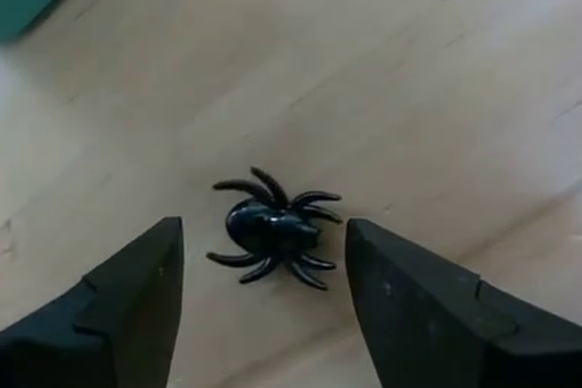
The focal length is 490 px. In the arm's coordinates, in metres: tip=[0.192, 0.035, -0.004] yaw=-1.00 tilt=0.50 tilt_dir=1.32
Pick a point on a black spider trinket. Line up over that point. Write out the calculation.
Black spider trinket: pixel (273, 229)
Spot straight below the gripper: (274, 234)
Gap right in the image ~ 0.000 m
Gap up in the image ~ 0.001 m
Image right, in the arm's axes = (cos(yaw), sin(yaw)) = (cos(-1.00), sin(-1.00)) = (0.540, -0.841)
Image up, in the arm's axes = (-sin(yaw), cos(yaw)) = (0.841, 0.540)
Move = gap right * image right + gap up * image up = 0.000 * (0.540, -0.841) + 0.001 * (0.841, 0.540) = (0.001, 0.001) m
Target = tip + move = (0.192, 0.035) + (0.001, 0.001) = (0.193, 0.036) m
Distance to move = sqrt(0.001**2 + 0.001**2) = 0.001 m
Lined up already (within 0.02 m)? 0.001 < 0.02, so yes
